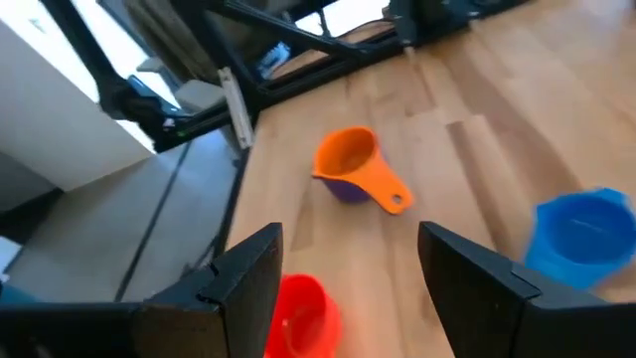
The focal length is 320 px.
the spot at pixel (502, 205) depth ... 0.310m.
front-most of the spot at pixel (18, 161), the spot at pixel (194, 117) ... The spot at pixel (194, 117).
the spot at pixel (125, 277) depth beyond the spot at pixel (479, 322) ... 1.839m.
